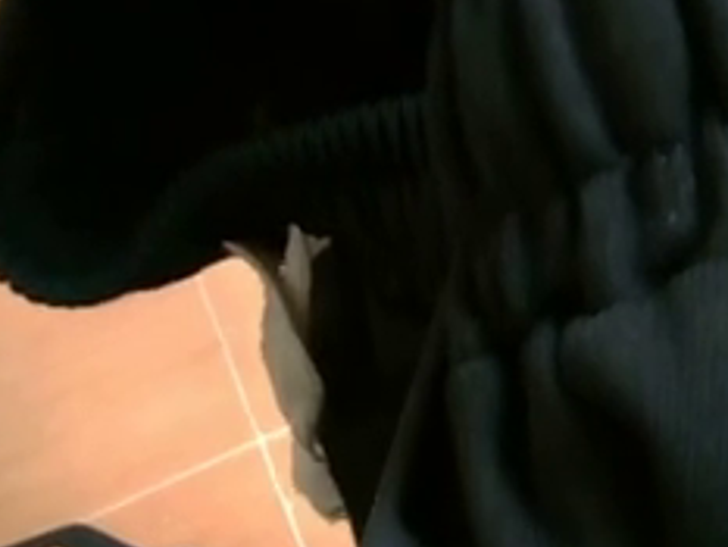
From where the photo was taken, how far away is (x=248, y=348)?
4.404ft

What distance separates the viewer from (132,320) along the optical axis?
1.39 m

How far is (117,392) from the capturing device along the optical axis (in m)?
1.35

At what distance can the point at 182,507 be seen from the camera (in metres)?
1.26

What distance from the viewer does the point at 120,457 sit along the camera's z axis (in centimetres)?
130.3

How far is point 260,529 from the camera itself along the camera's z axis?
4.034 ft

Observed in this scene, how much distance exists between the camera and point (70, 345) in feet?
4.57
